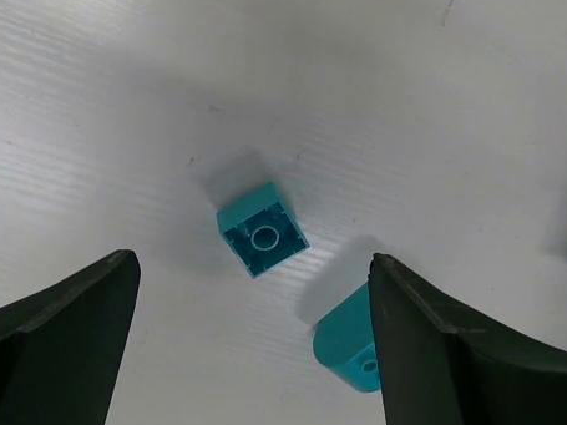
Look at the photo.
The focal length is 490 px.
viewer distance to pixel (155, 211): 0.232 m.
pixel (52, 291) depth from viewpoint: 0.106 m.
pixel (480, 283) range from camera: 0.296 m.
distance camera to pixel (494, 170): 0.260 m.
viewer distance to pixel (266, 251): 0.232 m.
